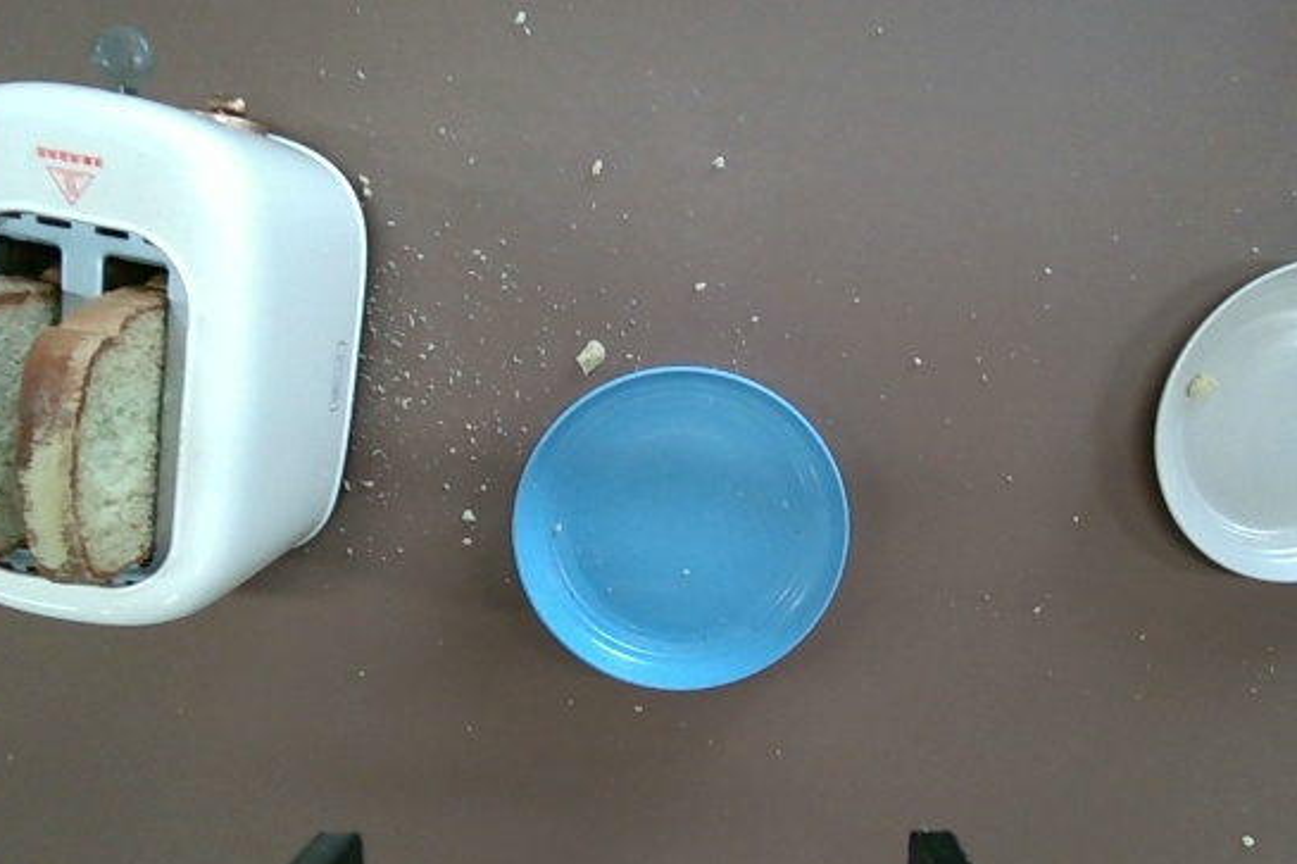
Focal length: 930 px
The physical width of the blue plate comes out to 20 cm.
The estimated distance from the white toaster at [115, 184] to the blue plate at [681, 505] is 33 cm.
